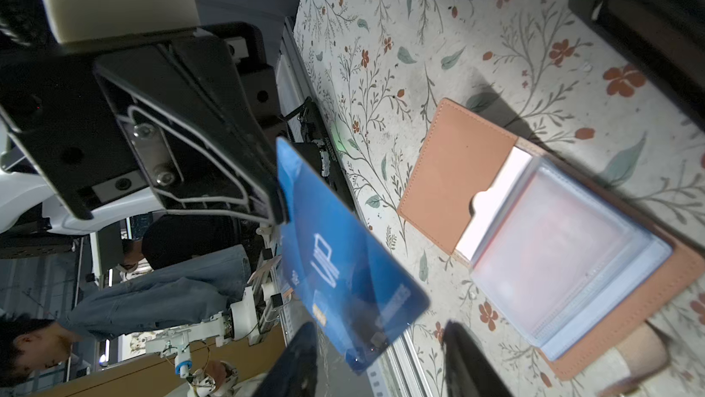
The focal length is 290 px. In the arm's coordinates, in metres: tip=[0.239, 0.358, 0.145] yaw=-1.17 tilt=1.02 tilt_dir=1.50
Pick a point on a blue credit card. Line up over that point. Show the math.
Blue credit card: pixel (365, 300)
Where the gripper would land: (380, 339)
Error right in the image ≈ 0.010 m, ignoring height (the point only appears left of the landing spot because of the viewpoint)
Error up in the image ≈ 0.020 m
Image right, in the arm's axes = (cos(yaw), sin(yaw)) = (cos(-1.17), sin(-1.17)) = (0.390, -0.921)
Image up, in the arm's axes = (-sin(yaw), cos(yaw)) = (0.921, 0.390)
Move = error right · image right + error up · image up = 0.010 · (0.390, -0.921) + 0.020 · (0.921, 0.390) = (0.022, -0.001) m
Target = tip + move = (0.239, 0.358) + (0.022, -0.001) = (0.261, 0.357) m
Length of the move = √(0.022² + (-0.001)²) = 0.022 m
Lined up already (within 0.02 m)? 0.022 ≥ 0.02, so no
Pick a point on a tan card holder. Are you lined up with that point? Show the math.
Tan card holder: pixel (467, 147)
Where the gripper would land: (380, 339)
Error right in the image ≈ -0.057 m, ignoring height (the point only appears right of the landing spot because of the viewpoint)
Error up in the image ≈ 0.062 m
Image right, in the arm's axes = (cos(yaw), sin(yaw)) = (cos(-1.17), sin(-1.17)) = (0.390, -0.921)
Image up, in the arm's axes = (-sin(yaw), cos(yaw)) = (0.921, 0.390)
Move = error right · image right + error up · image up = -0.057 · (0.390, -0.921) + 0.062 · (0.921, 0.390) = (0.035, 0.077) m
Target = tip + move = (0.239, 0.358) + (0.035, 0.077) = (0.274, 0.435) m
Length of the move = √(0.035² + 0.077²) = 0.085 m
Lined up (within 0.02 m)? 0.085 ≥ 0.02, so no
